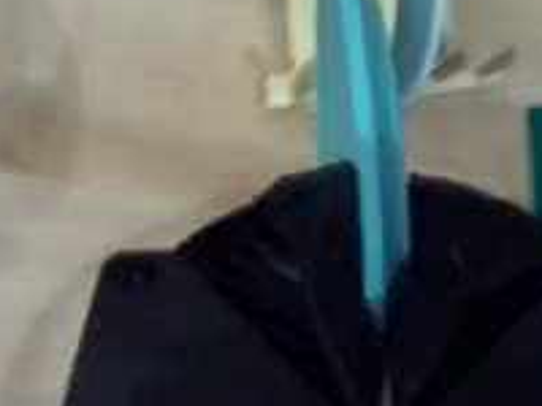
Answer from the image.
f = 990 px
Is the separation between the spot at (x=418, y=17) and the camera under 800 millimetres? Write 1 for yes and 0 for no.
1
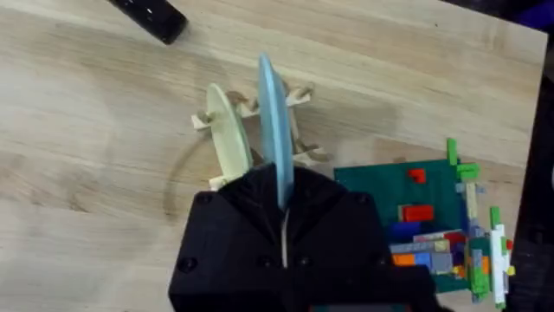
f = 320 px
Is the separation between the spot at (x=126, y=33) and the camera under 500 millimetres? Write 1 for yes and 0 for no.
1
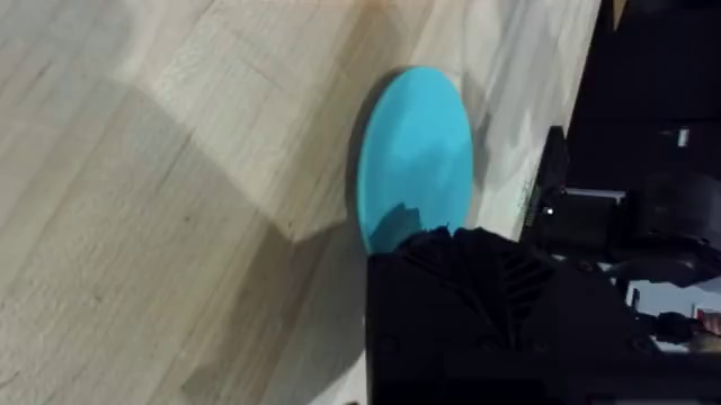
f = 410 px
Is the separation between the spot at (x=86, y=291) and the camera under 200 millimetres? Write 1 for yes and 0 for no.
1
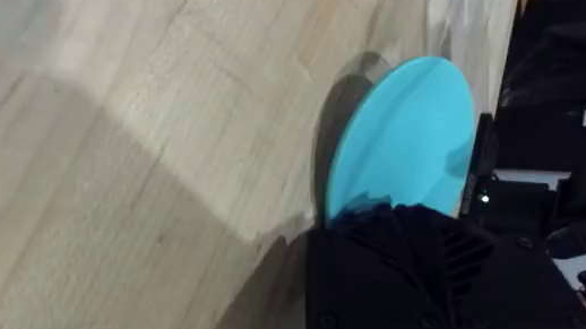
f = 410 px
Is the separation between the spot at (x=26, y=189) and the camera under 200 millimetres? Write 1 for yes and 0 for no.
1
